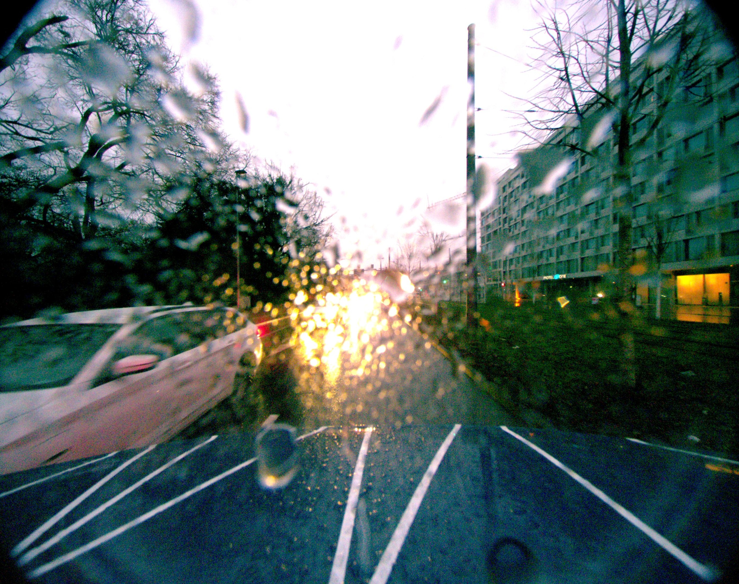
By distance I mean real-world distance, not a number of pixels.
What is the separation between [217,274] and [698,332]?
21169 millimetres

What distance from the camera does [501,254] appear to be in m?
74.9

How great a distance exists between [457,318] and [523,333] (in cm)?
557

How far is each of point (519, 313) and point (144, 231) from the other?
2451cm

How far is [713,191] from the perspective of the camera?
87.3 feet

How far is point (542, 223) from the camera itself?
53920 mm

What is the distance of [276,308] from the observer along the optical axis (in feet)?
64.2

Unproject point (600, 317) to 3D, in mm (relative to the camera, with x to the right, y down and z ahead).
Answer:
(13357, 1338, 15118)

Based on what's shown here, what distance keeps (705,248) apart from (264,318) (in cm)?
4405

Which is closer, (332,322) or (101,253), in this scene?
(332,322)

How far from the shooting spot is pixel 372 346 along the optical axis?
27.3 ft

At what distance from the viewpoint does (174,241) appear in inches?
452

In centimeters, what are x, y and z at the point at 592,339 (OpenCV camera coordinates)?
(715, 144, 836)

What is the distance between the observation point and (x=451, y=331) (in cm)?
1026

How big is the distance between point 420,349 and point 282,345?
4.72 metres

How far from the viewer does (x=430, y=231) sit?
13.5m

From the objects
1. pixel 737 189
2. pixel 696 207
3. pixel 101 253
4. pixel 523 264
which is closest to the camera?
pixel 101 253

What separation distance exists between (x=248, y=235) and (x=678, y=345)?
21.3 m

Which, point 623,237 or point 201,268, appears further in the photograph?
point 623,237

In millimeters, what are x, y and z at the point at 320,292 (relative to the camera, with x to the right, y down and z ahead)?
(-9553, -409, 49625)

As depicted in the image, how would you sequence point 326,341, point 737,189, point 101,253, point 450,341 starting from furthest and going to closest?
point 737,189 → point 101,253 → point 326,341 → point 450,341

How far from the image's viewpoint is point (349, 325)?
45.1 ft
